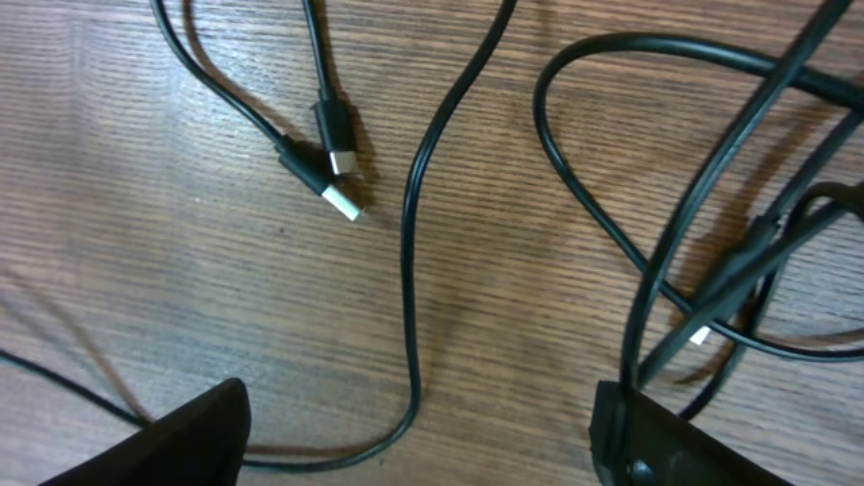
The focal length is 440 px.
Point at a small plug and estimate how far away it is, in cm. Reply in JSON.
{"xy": [331, 108], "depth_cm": 13.2}
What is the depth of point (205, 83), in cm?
13.4
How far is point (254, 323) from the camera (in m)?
0.154
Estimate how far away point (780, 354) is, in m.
0.124
